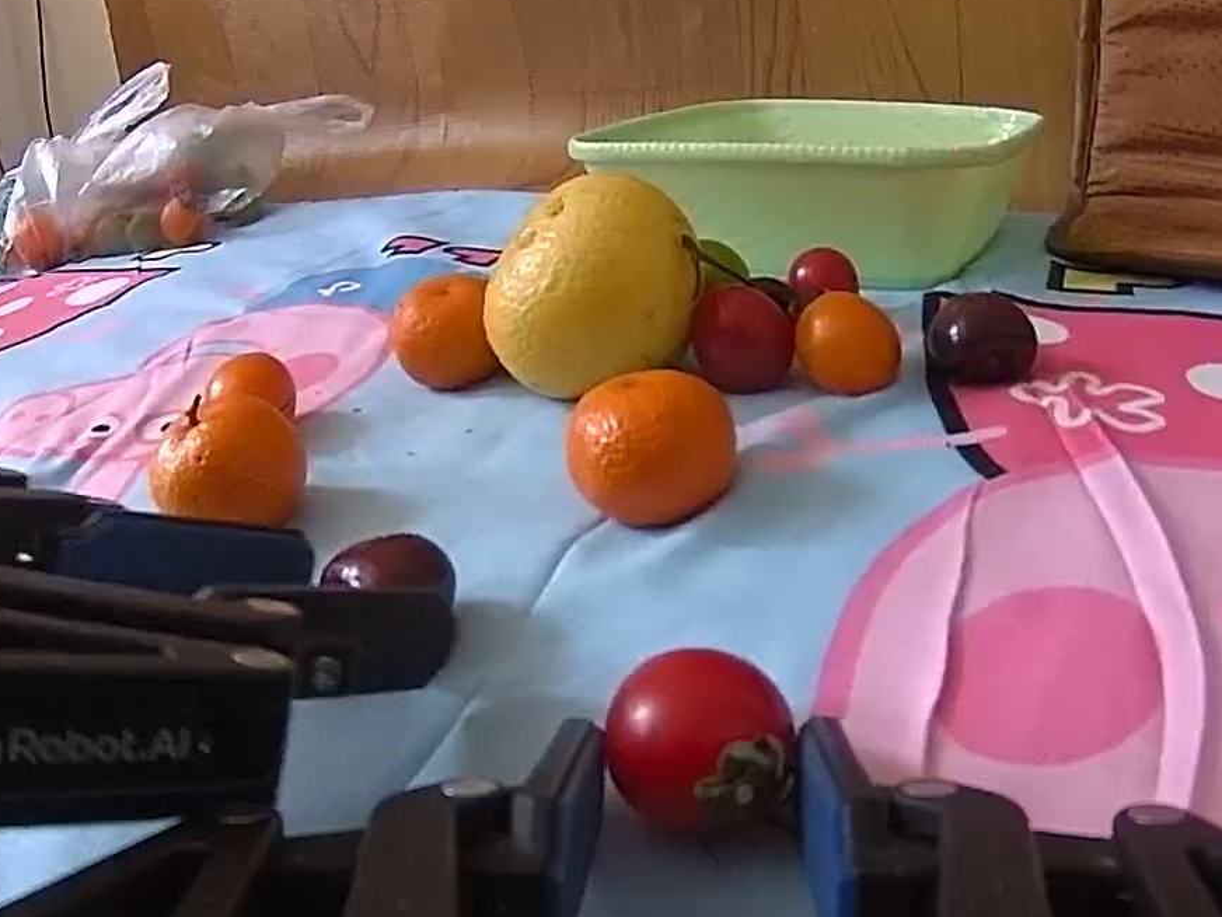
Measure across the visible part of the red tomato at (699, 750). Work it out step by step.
Real size ≈ 2.6 cm
Endpoints: (699, 648), (699, 834)
Size in pixels = 834 - 648 = 186 px
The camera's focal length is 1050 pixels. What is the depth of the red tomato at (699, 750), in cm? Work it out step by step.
Depth = focal length · real size / size in pixels = 1050 · 2.6 / 186 = 14.7 cm
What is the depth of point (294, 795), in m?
0.173
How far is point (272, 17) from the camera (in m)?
0.665
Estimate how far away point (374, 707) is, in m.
0.193
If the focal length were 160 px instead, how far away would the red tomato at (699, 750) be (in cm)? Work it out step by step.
Depth = focal length · real size / size in pixels = 160 · 2.6 / 186 = 2.2 cm
